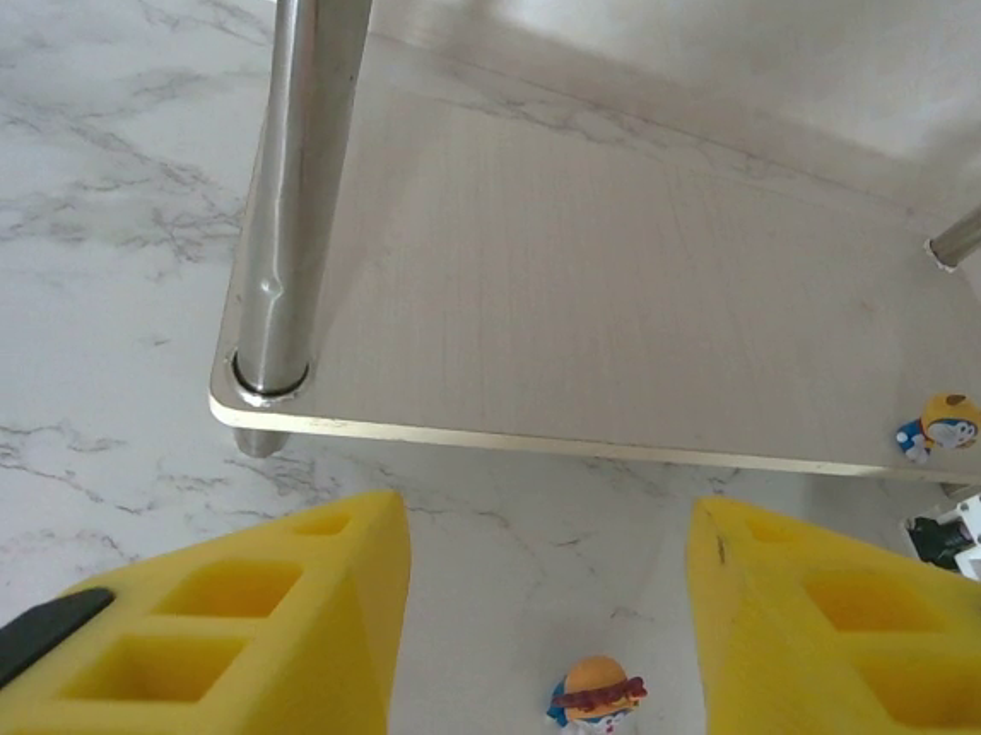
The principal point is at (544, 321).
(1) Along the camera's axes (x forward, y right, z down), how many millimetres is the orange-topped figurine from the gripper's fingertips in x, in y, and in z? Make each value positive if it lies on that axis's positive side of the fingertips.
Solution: (167, 18, 118)
